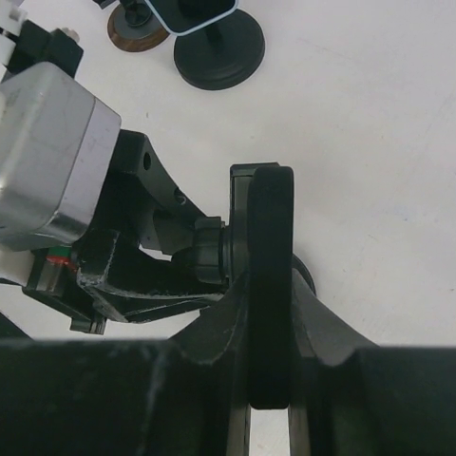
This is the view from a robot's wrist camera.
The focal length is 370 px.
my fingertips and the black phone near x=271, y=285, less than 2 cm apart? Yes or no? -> no
